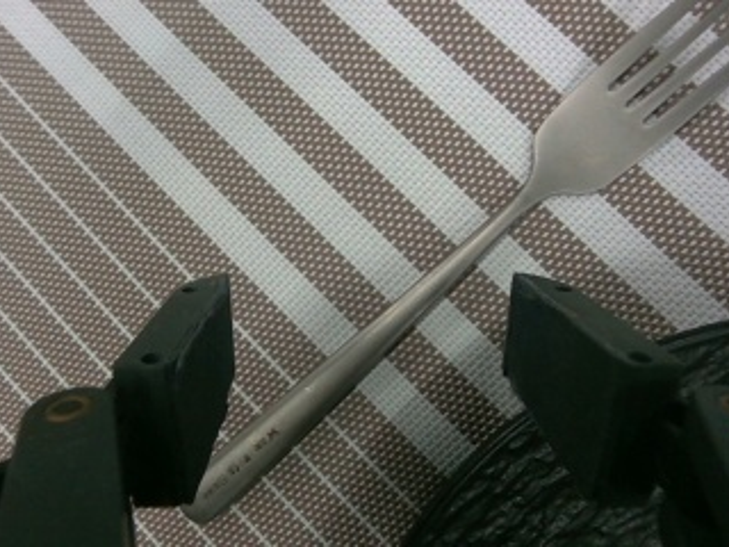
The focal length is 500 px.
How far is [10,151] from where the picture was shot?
0.467ft

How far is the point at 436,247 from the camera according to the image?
0.134 meters

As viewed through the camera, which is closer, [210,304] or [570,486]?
[210,304]

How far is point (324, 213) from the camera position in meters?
0.136

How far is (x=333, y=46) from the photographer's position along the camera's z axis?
135mm

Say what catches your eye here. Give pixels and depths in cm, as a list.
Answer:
- striped placemat (76, 172): 14.1 cm
- fork (484, 233): 12.7 cm

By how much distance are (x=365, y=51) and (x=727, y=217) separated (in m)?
0.101

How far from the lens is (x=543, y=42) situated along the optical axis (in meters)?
0.131

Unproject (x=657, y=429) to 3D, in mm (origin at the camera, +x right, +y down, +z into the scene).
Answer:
(40, 21, 70)

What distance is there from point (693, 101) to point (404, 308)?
0.087 m

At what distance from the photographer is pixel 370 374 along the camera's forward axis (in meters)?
0.135

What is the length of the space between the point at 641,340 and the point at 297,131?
0.099 meters

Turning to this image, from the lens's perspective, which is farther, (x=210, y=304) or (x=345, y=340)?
(x=345, y=340)

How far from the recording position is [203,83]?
0.138 m

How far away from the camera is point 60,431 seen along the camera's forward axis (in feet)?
0.190

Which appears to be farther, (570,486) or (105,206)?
(105,206)

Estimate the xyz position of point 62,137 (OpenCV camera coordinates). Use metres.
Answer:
(-0.090, -0.041, 0.141)

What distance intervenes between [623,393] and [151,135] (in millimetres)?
132
